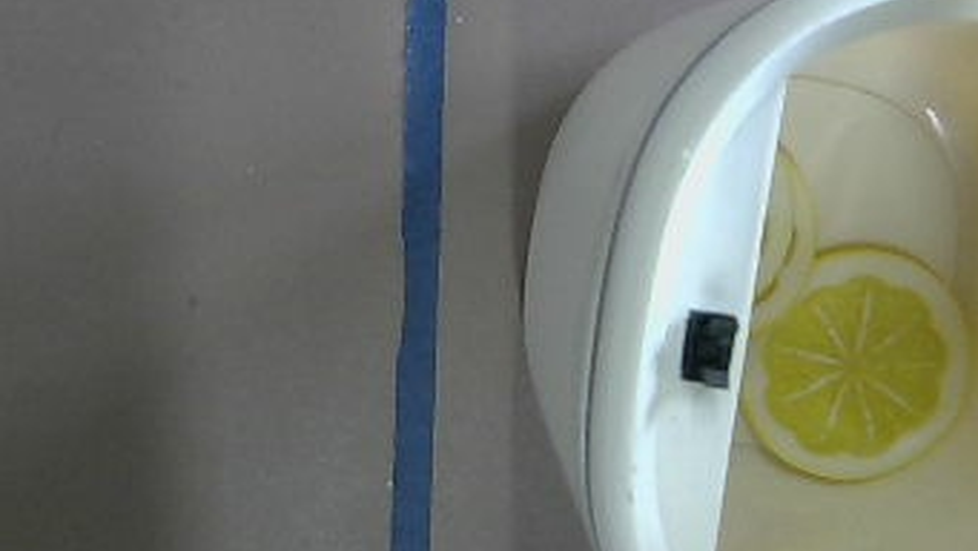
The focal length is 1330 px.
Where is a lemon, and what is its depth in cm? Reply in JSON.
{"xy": [856, 380], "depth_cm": 34.1}
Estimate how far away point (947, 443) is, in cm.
33.8
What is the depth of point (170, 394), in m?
0.35
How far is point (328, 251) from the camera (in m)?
0.34
